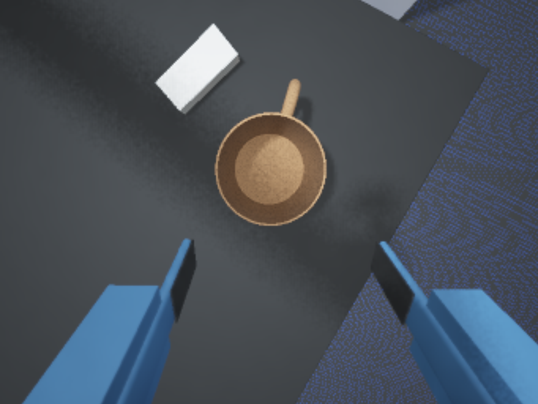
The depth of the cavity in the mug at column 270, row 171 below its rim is 8 cm.
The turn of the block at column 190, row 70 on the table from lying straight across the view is 40 degrees.
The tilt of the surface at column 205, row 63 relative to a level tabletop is 0 degrees.
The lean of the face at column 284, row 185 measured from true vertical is 89 degrees.
